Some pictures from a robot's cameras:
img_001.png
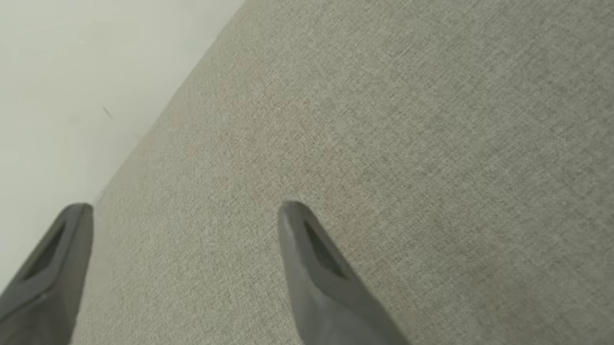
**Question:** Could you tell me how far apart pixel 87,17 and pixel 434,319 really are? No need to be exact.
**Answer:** roughly 51 cm

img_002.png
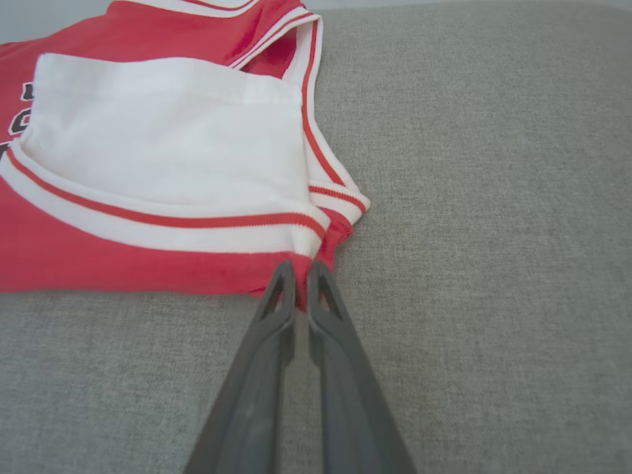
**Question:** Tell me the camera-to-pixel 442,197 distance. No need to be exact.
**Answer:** Depth: 14 cm.

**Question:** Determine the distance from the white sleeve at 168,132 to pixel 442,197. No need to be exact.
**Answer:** Straight line: 13 cm.

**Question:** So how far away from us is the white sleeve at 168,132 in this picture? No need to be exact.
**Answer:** Somewhere near 15 cm.

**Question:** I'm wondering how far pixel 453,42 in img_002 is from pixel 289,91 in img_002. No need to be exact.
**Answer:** Looks like 12 cm.

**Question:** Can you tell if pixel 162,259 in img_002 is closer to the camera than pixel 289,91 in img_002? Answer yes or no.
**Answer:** Yes

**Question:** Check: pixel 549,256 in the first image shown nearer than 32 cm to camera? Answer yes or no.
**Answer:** Yes

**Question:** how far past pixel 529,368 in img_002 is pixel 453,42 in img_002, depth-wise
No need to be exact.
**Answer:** 11 cm, approximately.

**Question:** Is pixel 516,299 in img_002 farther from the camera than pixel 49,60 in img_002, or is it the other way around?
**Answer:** pixel 49,60 in img_002

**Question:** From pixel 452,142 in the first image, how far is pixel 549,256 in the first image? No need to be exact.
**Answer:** Roughly 5 cm.

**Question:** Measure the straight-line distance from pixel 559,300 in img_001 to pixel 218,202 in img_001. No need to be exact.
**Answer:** Somewhere around 17 cm.

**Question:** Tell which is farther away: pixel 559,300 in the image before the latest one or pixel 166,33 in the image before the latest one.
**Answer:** It would be pixel 166,33 in the image before the latest one.

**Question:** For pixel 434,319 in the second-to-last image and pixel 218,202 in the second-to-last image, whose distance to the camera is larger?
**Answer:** Pixel 218,202 in the second-to-last image is more distant.

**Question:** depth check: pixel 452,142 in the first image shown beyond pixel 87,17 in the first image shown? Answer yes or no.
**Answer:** No

